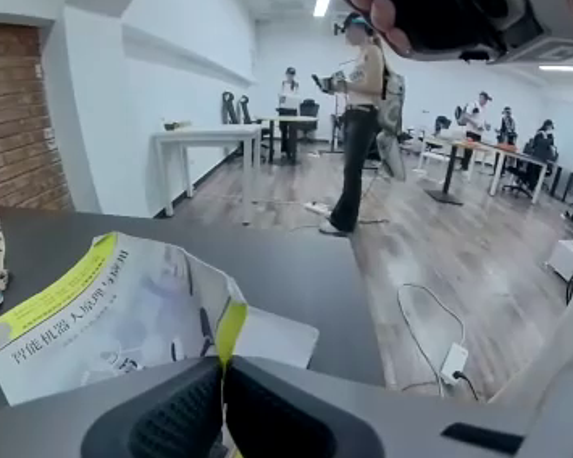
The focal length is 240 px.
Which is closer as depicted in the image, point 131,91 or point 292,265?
point 292,265

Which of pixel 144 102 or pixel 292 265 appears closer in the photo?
pixel 292 265

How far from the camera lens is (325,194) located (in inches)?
123.27

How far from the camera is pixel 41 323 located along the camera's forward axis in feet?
0.494

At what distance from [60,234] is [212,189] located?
9.468 ft

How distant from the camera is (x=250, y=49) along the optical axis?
4.898 meters

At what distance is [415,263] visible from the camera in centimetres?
194.3

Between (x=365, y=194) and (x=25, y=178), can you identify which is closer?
(x=25, y=178)

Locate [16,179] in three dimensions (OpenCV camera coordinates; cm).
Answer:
(-123.4, -25.7, 69.8)

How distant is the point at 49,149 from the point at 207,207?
69.28 inches

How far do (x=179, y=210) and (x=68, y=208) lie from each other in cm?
141.3

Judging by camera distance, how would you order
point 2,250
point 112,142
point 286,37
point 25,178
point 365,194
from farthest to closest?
point 286,37, point 365,194, point 112,142, point 25,178, point 2,250

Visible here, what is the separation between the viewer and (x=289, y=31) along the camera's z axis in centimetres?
537.5

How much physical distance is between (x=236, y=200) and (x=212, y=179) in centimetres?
93.6

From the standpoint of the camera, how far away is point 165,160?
210.9 cm

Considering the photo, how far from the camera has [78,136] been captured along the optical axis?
90.6 cm

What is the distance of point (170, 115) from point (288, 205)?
5.195 ft

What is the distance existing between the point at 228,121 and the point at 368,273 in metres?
3.560

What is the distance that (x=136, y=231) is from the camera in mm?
362

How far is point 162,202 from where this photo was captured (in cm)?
222.7

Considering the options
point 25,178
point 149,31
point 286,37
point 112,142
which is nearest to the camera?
point 25,178

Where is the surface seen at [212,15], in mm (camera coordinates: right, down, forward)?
(-802, -2885, 2584)

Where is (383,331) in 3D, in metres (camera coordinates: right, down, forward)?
(0.556, 0.556, 1.325)
